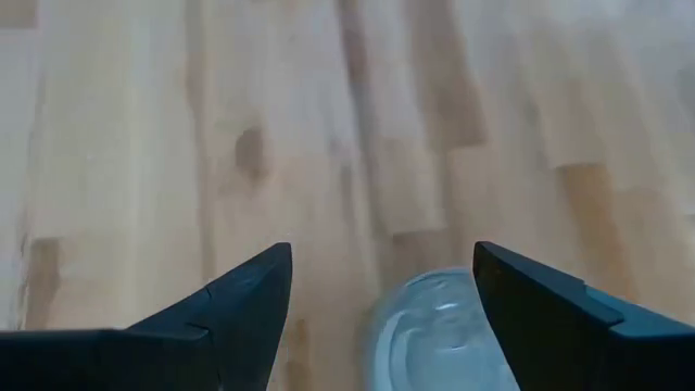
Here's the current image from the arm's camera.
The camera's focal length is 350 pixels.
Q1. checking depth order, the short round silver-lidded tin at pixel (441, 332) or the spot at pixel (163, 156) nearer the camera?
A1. The short round silver-lidded tin at pixel (441, 332).

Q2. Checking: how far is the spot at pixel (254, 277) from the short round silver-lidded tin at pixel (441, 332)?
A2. 117 millimeters.

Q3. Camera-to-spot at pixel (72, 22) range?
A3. 212 millimeters.

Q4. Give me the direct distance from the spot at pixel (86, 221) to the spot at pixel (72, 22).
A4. 125 millimeters.

